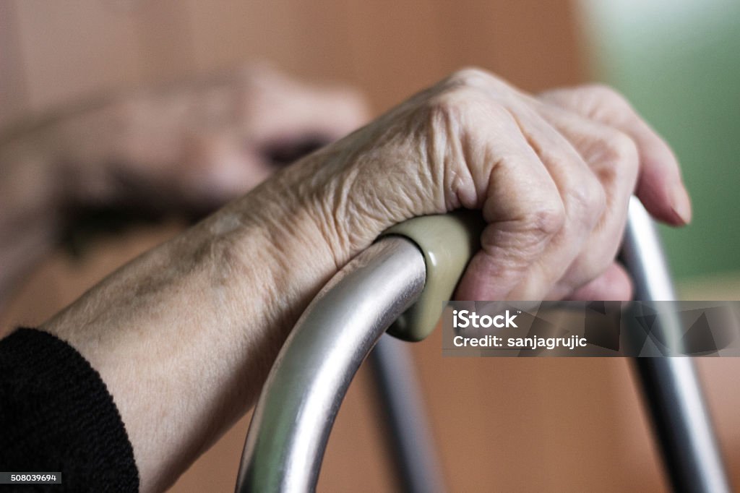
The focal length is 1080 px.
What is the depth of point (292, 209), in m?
0.38
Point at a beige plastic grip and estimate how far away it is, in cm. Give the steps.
Location: (440, 264)
Edges: (410, 340), (455, 211)
Span in the image = √((455 - 410)² + (340 - 211)²) = 137 px
Physical span ≈ 4.4 cm
Depth = focal length · physical span / span in the image = 1080 · 4.4 / 137 = 34.7 cm
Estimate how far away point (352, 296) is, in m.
0.32
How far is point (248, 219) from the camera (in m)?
0.39
